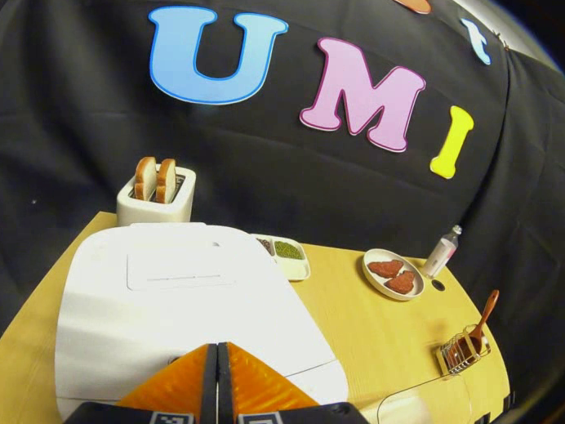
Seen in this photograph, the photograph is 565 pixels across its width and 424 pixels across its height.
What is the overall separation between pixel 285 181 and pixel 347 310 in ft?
1.29

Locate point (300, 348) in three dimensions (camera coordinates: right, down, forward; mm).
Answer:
(21, 124, 187)

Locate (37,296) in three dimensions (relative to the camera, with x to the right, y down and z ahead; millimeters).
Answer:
(-422, 170, 285)

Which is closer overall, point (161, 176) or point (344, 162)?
point (161, 176)

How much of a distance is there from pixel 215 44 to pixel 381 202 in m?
0.68

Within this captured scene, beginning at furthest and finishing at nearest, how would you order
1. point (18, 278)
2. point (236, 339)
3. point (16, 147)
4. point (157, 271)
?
1. point (18, 278)
2. point (16, 147)
3. point (157, 271)
4. point (236, 339)

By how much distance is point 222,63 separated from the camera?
0.50m

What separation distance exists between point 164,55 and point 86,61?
19.3 cm

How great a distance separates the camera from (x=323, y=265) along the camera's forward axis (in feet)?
2.22

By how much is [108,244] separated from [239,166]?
437 mm

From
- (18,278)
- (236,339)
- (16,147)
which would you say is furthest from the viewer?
(18,278)

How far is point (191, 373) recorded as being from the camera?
96mm

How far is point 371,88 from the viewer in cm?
60.9

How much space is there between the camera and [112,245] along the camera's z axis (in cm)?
24.0

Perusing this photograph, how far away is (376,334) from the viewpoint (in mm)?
493

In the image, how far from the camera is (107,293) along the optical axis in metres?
0.18

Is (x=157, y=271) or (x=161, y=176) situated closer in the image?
(x=157, y=271)

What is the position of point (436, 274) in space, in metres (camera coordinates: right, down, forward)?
(0.549, 0.223, 0.767)

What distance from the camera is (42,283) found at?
31.8 centimetres

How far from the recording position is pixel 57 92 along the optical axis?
390mm

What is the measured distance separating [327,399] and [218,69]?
65.6 centimetres

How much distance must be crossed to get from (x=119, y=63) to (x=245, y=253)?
1.835 feet
